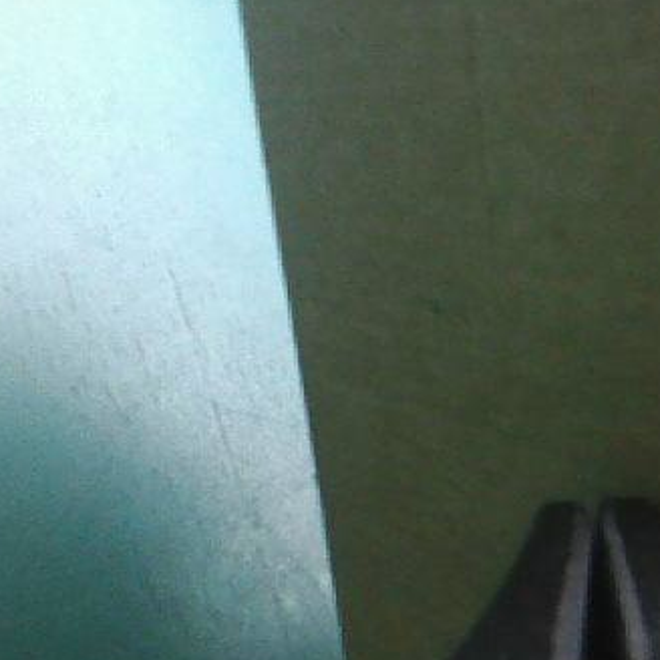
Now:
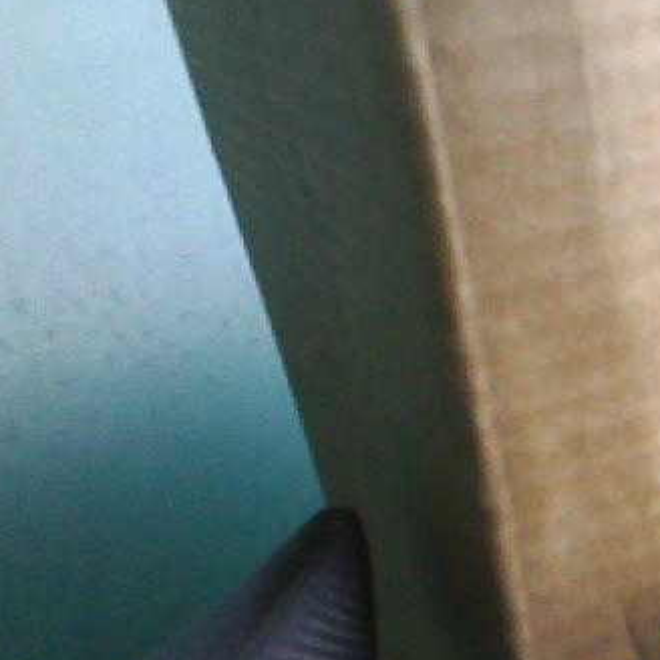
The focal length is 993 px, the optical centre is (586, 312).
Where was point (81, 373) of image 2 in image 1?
out of view
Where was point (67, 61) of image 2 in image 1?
out of view
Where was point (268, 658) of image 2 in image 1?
on the gripper
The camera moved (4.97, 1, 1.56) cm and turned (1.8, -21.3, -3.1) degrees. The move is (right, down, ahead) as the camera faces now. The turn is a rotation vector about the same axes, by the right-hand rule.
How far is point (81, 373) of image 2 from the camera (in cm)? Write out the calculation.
In image 1: out of view, so can't triangulate
Depth by eye ≈ 30.4 cm
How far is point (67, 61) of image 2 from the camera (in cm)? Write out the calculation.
In image 1: out of view, so can't triangulate
Depth by eye ≈ 33.7 cm
